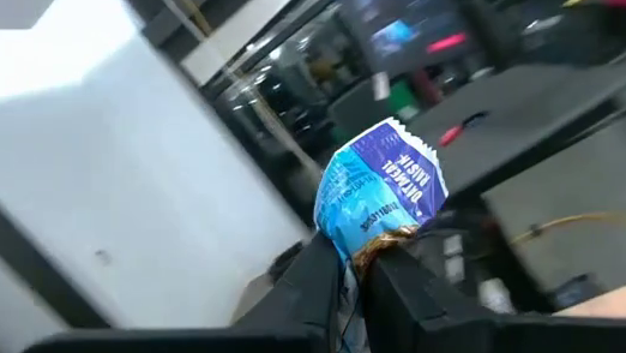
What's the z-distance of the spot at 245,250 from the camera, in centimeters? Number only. 336.2
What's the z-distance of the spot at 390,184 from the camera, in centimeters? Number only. 9.2
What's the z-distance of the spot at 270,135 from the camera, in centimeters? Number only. 350.4
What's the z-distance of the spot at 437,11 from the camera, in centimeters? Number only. 79.1
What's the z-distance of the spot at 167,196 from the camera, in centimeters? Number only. 308.9
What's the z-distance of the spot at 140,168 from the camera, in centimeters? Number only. 302.4
